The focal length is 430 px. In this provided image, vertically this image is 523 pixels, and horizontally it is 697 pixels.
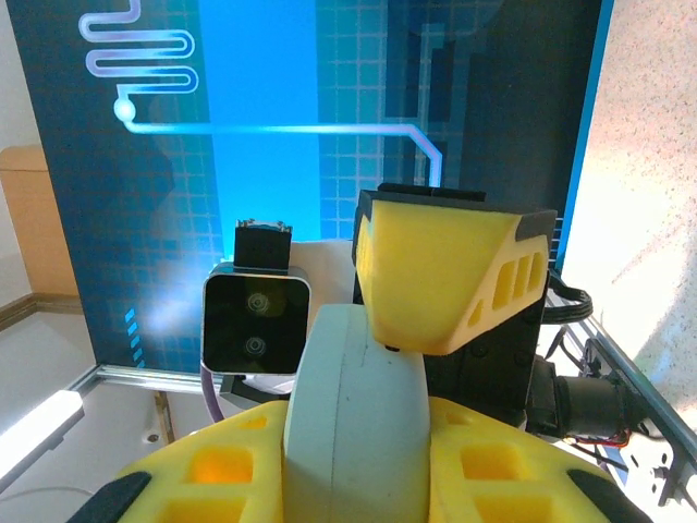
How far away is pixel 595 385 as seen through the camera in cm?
45.3

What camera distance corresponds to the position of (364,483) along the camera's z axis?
0.069m

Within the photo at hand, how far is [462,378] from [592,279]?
490mm

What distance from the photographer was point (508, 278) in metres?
0.087

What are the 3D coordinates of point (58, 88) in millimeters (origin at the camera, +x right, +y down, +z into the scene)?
(-517, -314, 748)

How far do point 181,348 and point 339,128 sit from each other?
0.577m

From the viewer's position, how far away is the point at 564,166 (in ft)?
2.247

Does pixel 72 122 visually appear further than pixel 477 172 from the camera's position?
Yes

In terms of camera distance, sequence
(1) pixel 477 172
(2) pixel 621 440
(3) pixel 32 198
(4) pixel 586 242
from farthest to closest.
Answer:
(3) pixel 32 198 → (1) pixel 477 172 → (4) pixel 586 242 → (2) pixel 621 440

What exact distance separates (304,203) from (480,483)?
72.3cm

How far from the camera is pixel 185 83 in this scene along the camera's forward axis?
28.18 inches

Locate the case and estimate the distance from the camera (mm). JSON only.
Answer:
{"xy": [354, 420], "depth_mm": 74}

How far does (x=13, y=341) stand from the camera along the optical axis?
1698 mm

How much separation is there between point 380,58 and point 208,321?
0.616 m

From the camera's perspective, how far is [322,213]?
0.765 m

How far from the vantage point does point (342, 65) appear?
0.675 meters

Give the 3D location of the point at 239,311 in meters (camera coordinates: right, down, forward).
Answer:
(-0.043, 0.017, 0.165)

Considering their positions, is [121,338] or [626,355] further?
[121,338]
